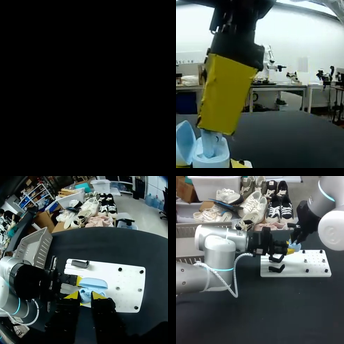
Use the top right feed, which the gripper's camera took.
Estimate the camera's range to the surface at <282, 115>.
63.2 cm
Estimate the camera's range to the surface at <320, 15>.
351.7 cm
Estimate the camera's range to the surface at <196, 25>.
284.0 cm
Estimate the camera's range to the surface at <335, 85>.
283.8 cm
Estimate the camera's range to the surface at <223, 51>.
7.0 cm
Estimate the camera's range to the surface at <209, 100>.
7.0 cm
